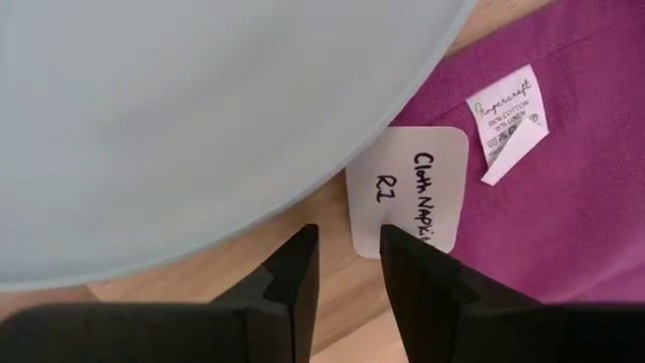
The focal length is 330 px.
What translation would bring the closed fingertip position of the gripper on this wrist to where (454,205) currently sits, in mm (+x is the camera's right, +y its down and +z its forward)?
(35, -12, 5)

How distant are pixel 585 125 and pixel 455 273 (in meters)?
0.088

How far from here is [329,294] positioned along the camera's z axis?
120 mm

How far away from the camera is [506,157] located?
113 mm

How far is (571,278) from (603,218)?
0.092ft

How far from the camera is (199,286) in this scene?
0.113 meters

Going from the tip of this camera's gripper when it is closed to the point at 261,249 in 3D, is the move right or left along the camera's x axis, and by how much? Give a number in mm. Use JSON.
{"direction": "left", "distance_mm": 32}

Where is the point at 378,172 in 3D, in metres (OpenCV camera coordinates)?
(0.018, -0.004, 0.107)

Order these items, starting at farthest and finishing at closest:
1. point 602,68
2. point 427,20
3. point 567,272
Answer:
point 567,272 → point 602,68 → point 427,20

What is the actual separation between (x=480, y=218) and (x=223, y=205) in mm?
90

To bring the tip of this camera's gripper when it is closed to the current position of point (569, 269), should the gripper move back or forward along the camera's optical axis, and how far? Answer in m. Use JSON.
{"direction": "forward", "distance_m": 0.025}

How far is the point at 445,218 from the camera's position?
0.115 m

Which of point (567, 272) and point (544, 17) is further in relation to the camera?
point (567, 272)

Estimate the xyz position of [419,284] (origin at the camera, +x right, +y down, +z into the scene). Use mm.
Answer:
(22, 23, 75)

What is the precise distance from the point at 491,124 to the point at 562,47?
1.30 inches

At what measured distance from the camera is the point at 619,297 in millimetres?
142

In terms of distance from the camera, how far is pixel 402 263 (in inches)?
3.34

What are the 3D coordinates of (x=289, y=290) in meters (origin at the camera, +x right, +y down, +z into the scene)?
(-0.007, 0.021, 0.063)

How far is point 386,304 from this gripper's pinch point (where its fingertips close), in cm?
3.7

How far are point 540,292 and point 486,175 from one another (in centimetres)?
6.3

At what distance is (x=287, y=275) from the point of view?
0.226 feet

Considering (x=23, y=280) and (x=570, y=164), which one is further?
(x=570, y=164)

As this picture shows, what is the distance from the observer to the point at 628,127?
11.8 centimetres

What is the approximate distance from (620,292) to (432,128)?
0.122 metres

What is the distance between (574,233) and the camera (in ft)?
0.423

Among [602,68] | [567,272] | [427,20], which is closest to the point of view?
[427,20]

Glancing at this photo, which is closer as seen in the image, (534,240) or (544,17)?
(544,17)
